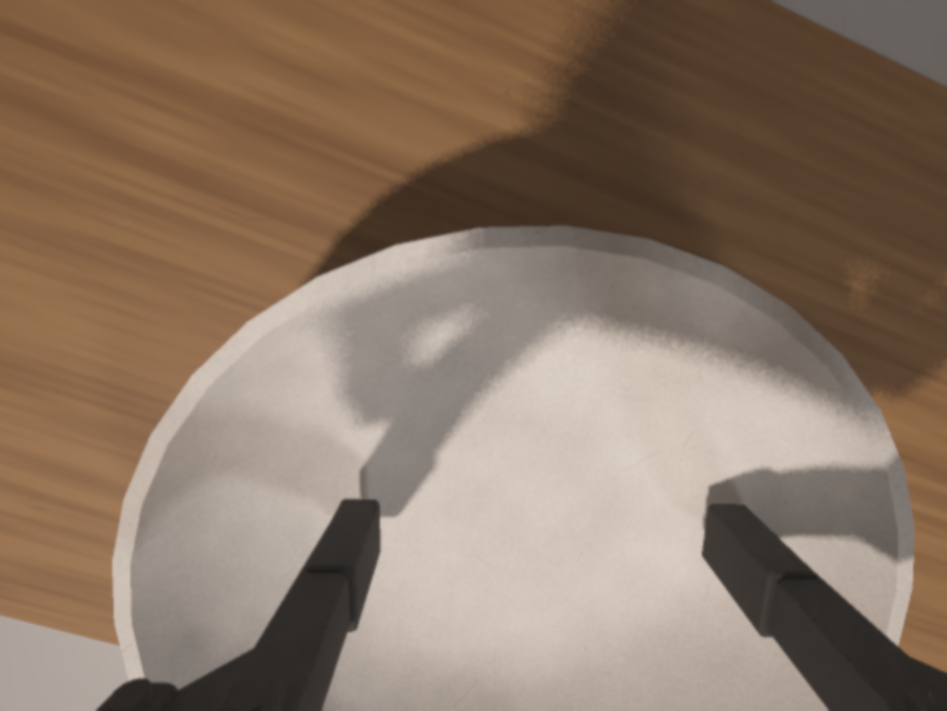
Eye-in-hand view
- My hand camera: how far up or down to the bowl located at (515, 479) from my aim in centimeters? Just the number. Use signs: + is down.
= -0.8
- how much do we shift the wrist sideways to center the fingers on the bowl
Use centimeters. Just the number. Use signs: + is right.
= -0.6
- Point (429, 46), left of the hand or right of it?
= left
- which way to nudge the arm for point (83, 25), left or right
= left
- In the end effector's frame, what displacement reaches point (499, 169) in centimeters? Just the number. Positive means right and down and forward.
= (-1.0, -8.1, 1.1)
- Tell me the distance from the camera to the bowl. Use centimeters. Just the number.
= 12.0
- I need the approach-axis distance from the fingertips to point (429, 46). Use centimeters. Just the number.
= 0.9
